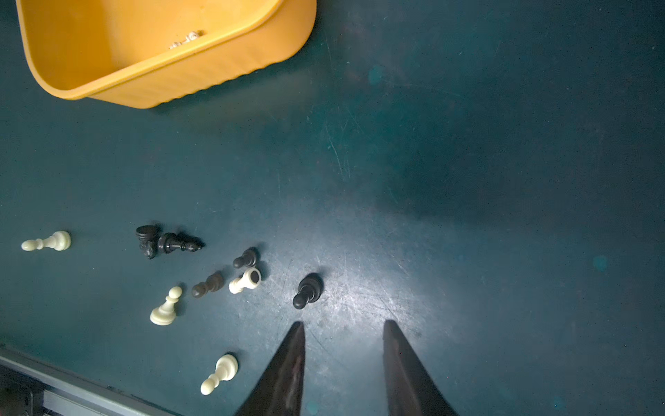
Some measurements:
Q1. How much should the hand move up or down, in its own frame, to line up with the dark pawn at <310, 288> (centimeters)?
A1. down: 6.6

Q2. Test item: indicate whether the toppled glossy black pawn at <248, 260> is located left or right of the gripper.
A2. left

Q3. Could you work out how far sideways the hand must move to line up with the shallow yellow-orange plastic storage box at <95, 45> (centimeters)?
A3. left: 23.8

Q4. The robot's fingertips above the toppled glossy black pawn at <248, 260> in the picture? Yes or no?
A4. no

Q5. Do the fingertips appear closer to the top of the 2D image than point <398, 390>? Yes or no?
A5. yes

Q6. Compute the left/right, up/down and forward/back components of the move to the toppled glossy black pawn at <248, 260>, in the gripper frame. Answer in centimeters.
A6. left: 8.5, down: 5.5 and forward: 11.2

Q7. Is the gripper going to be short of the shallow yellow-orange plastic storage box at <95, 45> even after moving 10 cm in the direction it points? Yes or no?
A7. yes

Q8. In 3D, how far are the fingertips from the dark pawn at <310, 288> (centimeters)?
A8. 11.5

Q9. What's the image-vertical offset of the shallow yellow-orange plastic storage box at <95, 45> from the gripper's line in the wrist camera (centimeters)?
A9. up: 11.5

